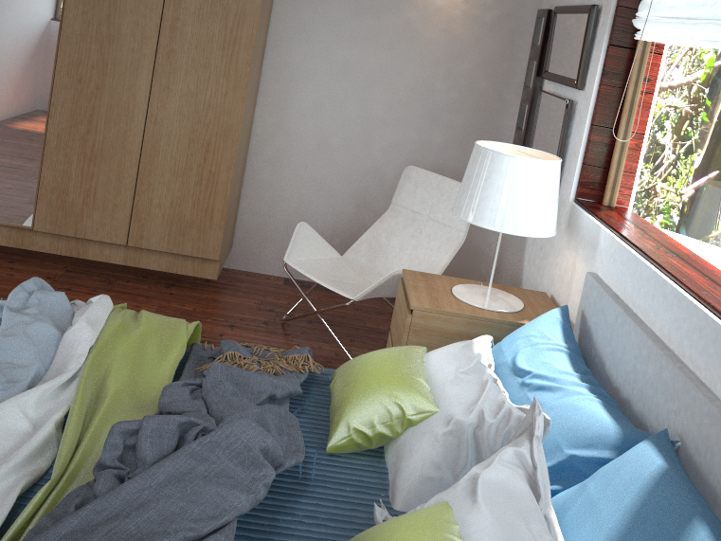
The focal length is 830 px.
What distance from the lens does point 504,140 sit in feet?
14.7

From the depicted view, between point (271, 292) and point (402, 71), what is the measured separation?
4.46ft

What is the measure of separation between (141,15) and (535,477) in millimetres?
2740

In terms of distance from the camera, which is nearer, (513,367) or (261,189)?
(513,367)

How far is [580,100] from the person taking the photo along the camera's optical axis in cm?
340

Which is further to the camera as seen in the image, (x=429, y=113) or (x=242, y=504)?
(x=429, y=113)

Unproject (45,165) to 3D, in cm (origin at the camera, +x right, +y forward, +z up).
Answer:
(-147, 387, 49)

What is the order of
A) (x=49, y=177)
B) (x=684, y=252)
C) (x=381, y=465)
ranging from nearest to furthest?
(x=381, y=465)
(x=684, y=252)
(x=49, y=177)

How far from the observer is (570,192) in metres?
3.38

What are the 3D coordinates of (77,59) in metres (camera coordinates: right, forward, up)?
(-1.30, 3.73, 0.96)

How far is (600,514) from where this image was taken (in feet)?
6.38

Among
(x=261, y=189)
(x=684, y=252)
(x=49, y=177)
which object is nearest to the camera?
(x=684, y=252)

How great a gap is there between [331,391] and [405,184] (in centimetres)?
175

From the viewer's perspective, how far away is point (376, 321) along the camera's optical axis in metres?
4.29

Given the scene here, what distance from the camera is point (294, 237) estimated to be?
3930 millimetres

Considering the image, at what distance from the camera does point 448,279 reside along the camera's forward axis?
3.40 metres

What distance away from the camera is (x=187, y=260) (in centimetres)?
406

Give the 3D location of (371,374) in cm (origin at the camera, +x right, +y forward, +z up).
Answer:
(3, 250, -30)

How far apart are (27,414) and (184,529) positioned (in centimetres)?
67

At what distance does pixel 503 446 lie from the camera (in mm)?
2202

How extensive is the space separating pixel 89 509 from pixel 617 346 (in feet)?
5.26

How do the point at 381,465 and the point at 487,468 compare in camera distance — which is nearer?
the point at 487,468

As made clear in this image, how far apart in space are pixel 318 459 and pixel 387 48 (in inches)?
102
